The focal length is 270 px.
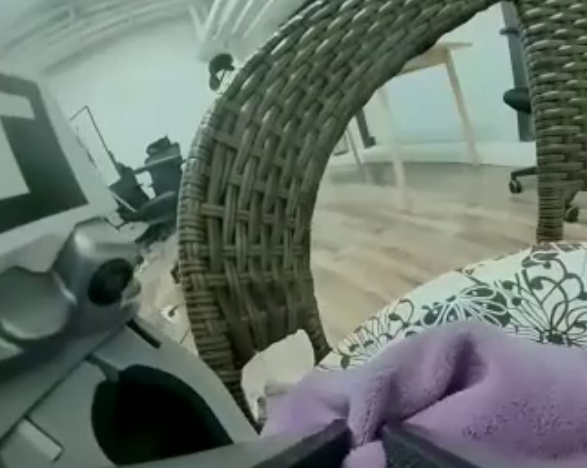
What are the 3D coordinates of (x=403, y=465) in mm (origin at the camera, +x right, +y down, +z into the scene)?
(34, 78, 67)

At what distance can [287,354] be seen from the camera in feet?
0.541

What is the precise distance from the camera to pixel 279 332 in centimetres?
15.5

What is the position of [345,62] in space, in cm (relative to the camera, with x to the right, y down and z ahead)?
(3.2, -12.5, 18.8)

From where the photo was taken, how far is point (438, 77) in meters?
1.783

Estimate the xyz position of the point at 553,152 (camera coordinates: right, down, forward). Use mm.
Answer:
(196, -76, 156)

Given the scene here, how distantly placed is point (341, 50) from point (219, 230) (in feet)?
0.503

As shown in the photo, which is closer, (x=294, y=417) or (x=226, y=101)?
(x=294, y=417)

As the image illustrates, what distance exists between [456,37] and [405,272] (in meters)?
1.841

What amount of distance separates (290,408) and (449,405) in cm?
7.2

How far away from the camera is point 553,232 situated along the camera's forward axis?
0.548ft

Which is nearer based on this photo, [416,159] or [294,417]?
[294,417]

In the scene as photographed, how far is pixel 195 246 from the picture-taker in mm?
144

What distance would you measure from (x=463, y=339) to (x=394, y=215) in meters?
1.287

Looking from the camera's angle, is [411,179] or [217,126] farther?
[411,179]

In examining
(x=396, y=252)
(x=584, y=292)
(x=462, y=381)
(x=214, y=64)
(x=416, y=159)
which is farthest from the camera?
(x=416, y=159)

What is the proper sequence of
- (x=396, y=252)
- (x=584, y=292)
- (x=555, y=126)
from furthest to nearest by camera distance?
(x=396, y=252) → (x=555, y=126) → (x=584, y=292)

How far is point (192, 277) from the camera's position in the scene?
0.455ft

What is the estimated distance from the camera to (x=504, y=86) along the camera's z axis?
1.345 meters

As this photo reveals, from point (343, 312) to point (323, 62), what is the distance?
2.427 ft

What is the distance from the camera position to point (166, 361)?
0.354ft

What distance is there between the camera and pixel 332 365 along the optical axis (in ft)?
0.453

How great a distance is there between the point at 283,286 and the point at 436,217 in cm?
112.6
